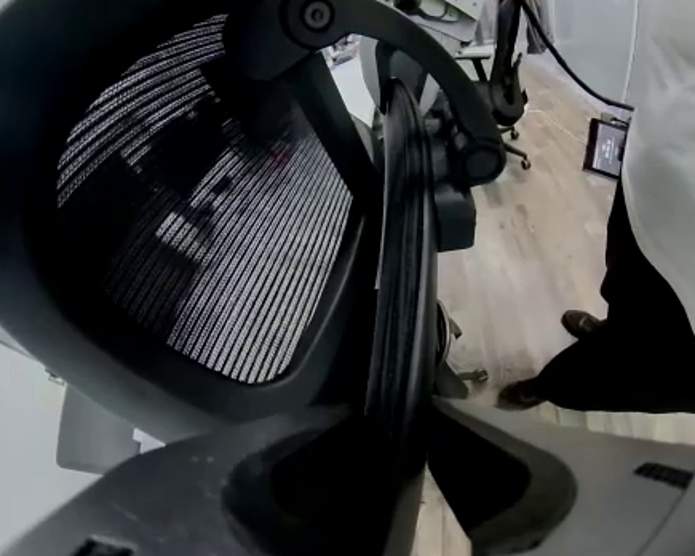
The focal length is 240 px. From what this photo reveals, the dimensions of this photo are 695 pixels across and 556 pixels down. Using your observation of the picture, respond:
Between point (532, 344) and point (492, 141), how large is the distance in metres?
1.064

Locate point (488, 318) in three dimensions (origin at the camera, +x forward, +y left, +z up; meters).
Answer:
(1.088, -0.713, -0.213)

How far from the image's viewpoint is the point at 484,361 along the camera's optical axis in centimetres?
100.2

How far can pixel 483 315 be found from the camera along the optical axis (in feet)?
3.636

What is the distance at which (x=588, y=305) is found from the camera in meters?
0.823

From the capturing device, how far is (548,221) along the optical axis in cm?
111.3

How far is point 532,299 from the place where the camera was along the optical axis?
997mm

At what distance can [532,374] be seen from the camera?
33.58 inches

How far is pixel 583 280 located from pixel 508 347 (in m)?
0.557

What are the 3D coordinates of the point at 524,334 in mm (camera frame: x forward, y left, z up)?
(951, -845, -282)

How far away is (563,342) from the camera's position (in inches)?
32.73

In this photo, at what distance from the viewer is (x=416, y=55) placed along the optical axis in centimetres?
20.4

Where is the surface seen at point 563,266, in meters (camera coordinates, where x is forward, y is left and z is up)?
(0.973, -1.140, 0.067)

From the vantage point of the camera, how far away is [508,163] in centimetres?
143.3
